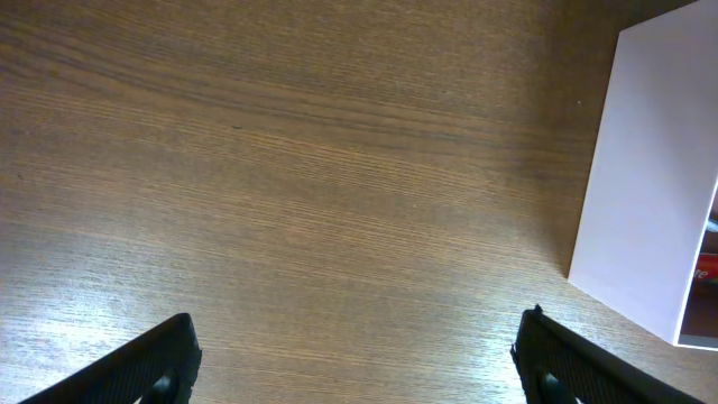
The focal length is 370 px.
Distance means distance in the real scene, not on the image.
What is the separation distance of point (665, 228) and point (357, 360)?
22.4 cm

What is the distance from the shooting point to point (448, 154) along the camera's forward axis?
265 millimetres

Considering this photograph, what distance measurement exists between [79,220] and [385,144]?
0.226 metres

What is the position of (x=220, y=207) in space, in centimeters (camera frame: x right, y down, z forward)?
(-10.1, 0.3, 26.2)

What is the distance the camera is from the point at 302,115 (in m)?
0.255

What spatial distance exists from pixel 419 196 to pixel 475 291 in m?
0.088

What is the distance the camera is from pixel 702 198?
0.609 ft

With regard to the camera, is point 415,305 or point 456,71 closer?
point 456,71

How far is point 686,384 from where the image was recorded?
31.0cm

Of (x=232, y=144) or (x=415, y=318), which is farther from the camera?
(x=415, y=318)

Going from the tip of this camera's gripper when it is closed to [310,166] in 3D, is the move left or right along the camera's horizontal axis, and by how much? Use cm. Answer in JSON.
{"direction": "left", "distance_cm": 3.5}

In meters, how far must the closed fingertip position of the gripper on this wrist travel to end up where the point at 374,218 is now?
0.177

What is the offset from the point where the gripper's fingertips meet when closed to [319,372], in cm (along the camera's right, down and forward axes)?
(-3.1, 10.0, 19.2)

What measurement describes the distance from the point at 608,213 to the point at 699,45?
10.8 cm

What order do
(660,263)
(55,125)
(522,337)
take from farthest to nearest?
(55,125)
(660,263)
(522,337)

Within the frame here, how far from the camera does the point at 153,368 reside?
0.247ft

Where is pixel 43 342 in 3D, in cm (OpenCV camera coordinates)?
(-23.8, 10.5, 27.1)

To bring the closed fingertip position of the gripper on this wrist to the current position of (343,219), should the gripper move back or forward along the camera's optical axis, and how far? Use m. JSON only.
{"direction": "forward", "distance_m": 0.174}

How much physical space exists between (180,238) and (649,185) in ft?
1.023

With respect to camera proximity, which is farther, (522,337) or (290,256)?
(290,256)

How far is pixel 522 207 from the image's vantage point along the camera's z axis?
0.275 metres

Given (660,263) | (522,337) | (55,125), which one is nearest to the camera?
(522,337)

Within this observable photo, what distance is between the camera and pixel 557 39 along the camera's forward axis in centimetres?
25.7

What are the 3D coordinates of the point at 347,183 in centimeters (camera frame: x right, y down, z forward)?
(-0.9, -1.4, 26.5)

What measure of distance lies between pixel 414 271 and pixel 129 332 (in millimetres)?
221

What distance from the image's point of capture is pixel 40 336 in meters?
0.270

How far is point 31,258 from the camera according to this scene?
10.26 inches
